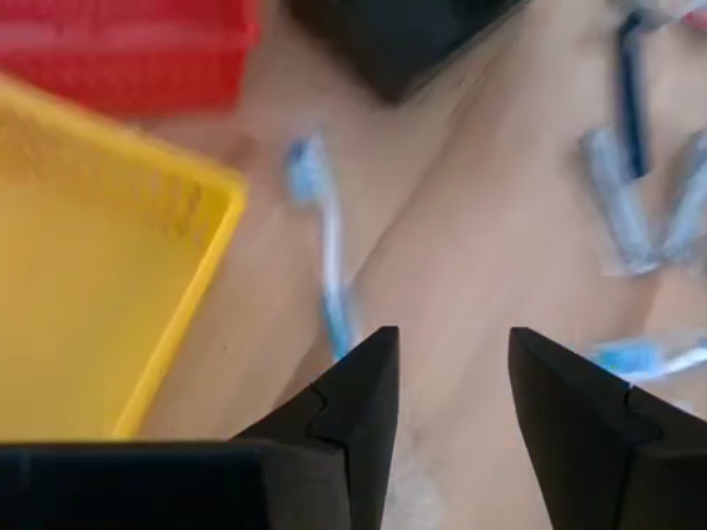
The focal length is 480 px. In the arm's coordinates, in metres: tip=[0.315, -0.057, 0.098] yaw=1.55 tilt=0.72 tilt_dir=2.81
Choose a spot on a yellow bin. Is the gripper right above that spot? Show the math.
Yellow bin: pixel (58, 280)
Spot straight below the gripper: (375, 390)
Offset right in the picture ≈ -0.127 m
Offset up in the picture ≈ 0.039 m
Picture right, in the arm's axes = (cos(yaw), sin(yaw)) = (cos(1.55), sin(1.55)) = (0.021, 1.000)
Picture up, in the arm's axes = (-sin(yaw), cos(yaw)) = (-1.000, 0.021)
Move = offset right × picture right + offset up × picture up = -0.127 × (0.021, 1.000) + 0.039 × (-1.000, 0.021) = (-0.042, -0.126) m
New position = tip + move = (0.315, -0.057) + (-0.042, -0.126) = (0.273, -0.183) m
Distance to move = √((-0.042)² + (-0.126)²) = 0.133 m
Lined up (within 0.02 m)? 0.133 ≥ 0.02, so no
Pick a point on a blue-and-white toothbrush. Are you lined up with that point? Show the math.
Blue-and-white toothbrush: pixel (330, 253)
Spot straight below the gripper: (375, 390)
Offset right in the picture ≈ -0.022 m
Offset up in the picture ≈ 0.060 m
Picture right, in the arm's axes = (cos(yaw), sin(yaw)) = (cos(1.55), sin(1.55)) = (0.021, 1.000)
Picture up, in the arm's axes = (-sin(yaw), cos(yaw)) = (-1.000, 0.021)
Move = offset right × picture right + offset up × picture up = -0.022 × (0.021, 1.000) + 0.060 × (-1.000, 0.021) = (-0.060, -0.021) m
New position = tip + move = (0.315, -0.057) + (-0.060, -0.021) = (0.255, -0.078) m
Distance to move = √((-0.060)² + (-0.021)²) = 0.064 m
Lined up (within 0.02 m)? 0.064 ≥ 0.02, so no
